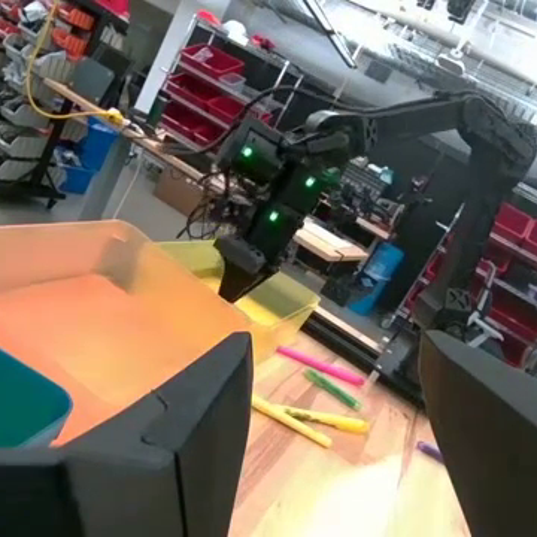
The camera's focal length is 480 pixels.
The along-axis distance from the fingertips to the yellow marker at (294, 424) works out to 31.9 centimetres.
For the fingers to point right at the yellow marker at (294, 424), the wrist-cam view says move down.
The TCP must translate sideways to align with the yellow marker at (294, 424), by 1.3 centimetres left.
